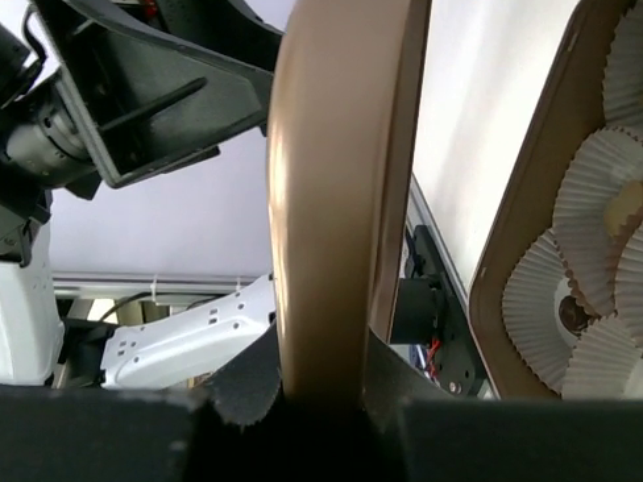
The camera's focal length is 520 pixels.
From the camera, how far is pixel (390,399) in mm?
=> 80
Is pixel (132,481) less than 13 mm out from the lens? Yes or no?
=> no
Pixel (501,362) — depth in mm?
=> 275
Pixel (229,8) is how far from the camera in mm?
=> 294
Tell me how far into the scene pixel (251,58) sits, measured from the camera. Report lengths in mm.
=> 300
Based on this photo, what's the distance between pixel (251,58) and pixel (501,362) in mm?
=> 221
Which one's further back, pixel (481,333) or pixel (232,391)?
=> pixel (481,333)
